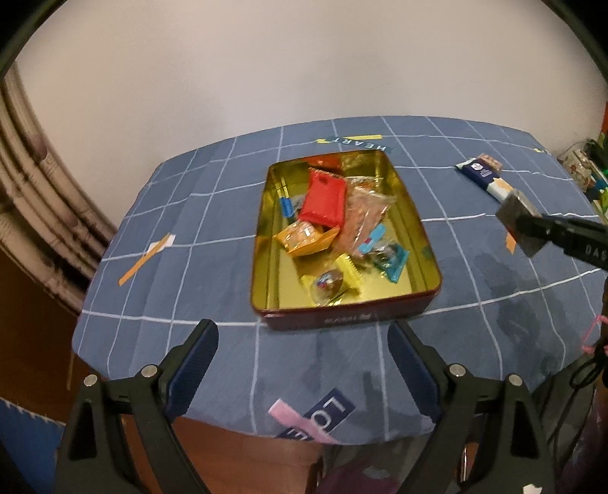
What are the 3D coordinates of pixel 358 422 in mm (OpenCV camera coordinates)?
(49, 146, 166)

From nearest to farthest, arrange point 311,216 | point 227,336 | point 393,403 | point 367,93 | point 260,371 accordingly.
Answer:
1. point 393,403
2. point 260,371
3. point 227,336
4. point 311,216
5. point 367,93

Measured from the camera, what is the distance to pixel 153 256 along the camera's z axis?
0.344 metres

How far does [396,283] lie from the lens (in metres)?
0.239

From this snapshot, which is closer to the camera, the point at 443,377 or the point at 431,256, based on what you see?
the point at 443,377

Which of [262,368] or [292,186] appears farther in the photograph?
[292,186]

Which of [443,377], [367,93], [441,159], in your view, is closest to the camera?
[443,377]

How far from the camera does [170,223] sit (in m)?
0.387

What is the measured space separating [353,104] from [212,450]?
1.143m

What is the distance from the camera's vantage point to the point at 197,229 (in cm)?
35.3

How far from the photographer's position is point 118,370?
231 millimetres

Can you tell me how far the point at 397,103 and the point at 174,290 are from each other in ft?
2.020

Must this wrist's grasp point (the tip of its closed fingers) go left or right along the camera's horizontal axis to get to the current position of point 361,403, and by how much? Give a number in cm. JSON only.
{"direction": "right", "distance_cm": 5.3}

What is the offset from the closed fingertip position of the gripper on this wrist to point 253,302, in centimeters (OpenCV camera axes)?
(-4.4, 0.5, 7.4)

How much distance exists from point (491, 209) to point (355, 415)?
0.338m

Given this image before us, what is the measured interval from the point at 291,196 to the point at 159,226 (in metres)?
0.266

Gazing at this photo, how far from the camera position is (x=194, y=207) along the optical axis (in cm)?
39.0

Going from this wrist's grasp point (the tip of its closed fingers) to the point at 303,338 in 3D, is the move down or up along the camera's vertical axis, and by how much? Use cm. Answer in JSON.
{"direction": "down", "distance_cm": 4.5}

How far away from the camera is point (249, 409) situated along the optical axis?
19.0cm

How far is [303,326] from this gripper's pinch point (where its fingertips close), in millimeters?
100

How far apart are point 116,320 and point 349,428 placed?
0.369 metres

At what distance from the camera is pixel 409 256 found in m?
0.252

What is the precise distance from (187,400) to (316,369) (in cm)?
15.4

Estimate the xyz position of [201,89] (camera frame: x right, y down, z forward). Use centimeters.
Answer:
(-24.9, -41.9, 42.7)

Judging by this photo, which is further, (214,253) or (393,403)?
(214,253)

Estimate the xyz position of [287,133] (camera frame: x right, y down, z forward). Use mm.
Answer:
(-36, -293, 495)

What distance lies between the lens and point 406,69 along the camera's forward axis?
37.2 centimetres
